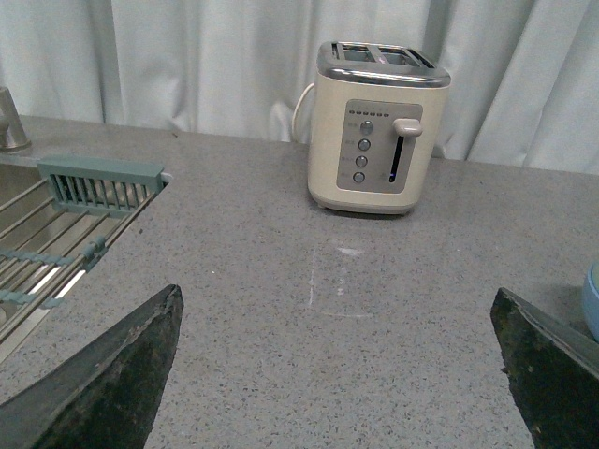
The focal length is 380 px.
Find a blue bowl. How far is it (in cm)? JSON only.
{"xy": [591, 281], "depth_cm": 33.7}
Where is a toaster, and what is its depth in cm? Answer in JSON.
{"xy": [381, 94], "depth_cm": 40.1}
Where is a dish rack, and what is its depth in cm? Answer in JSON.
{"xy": [67, 224], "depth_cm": 59.1}
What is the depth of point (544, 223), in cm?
52.2
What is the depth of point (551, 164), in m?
0.68
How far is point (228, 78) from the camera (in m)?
0.68
